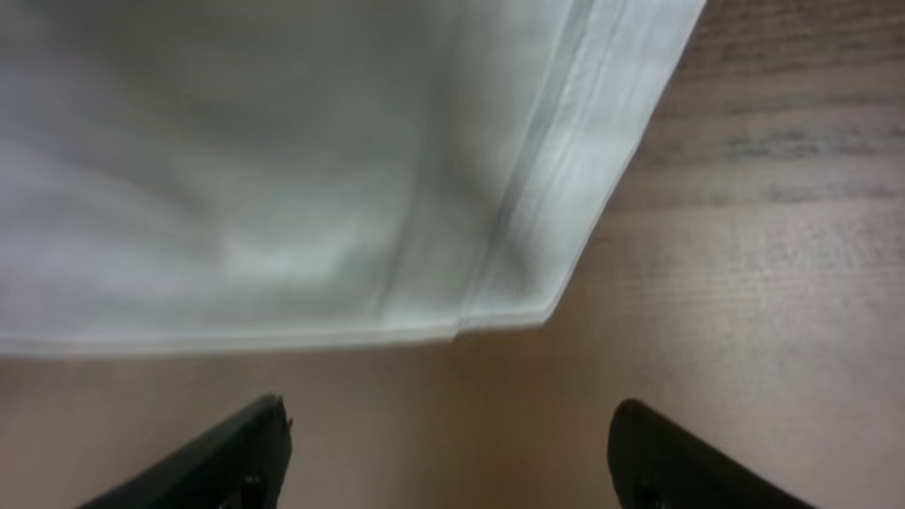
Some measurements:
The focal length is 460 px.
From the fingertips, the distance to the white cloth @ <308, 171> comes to 0.065 m.
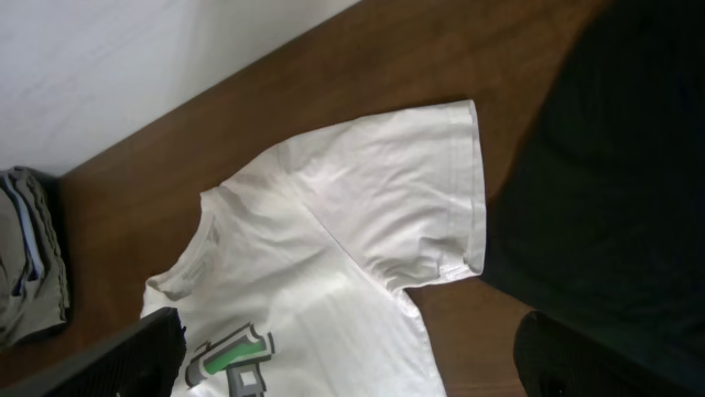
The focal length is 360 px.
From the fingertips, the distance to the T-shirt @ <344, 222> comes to 0.282 m.
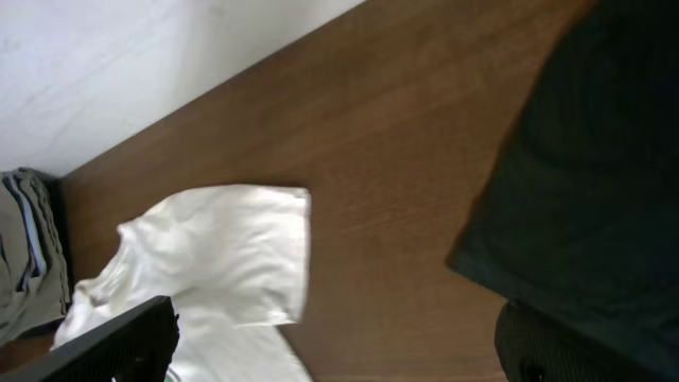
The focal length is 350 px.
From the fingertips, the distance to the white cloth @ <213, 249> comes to 0.400 m.
